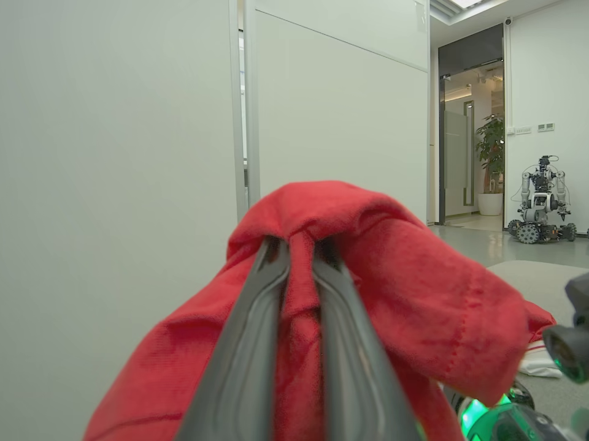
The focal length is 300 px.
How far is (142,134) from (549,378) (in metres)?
0.96

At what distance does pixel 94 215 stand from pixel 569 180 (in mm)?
4421

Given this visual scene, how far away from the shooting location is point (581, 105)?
3124 millimetres

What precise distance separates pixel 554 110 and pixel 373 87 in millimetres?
3421

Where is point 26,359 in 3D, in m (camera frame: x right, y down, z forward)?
(-0.589, 0.308, 0.628)

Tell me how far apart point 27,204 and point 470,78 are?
5.33 metres

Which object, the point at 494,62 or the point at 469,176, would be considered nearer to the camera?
the point at 494,62

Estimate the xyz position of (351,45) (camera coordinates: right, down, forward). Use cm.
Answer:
(21.9, -67.7, 113.3)

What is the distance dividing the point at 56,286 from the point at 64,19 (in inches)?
23.43

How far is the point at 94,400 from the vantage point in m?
0.70

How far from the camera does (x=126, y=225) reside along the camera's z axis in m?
0.73

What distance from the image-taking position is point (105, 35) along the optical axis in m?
0.67

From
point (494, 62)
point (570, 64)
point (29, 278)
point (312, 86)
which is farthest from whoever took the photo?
point (494, 62)

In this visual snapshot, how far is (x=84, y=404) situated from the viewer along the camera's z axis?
2.309 feet

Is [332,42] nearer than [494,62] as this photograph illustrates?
Yes

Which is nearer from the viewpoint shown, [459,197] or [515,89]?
[515,89]

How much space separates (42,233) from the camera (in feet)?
2.06

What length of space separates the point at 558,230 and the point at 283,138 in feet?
12.03

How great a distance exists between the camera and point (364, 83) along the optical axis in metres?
1.19

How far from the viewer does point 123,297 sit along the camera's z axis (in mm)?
742

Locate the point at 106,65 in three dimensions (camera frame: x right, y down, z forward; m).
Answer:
(-0.442, -0.366, 0.674)

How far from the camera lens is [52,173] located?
63.1 cm

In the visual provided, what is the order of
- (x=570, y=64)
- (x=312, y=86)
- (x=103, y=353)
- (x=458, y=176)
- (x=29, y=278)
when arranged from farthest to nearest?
(x=458, y=176), (x=570, y=64), (x=312, y=86), (x=103, y=353), (x=29, y=278)
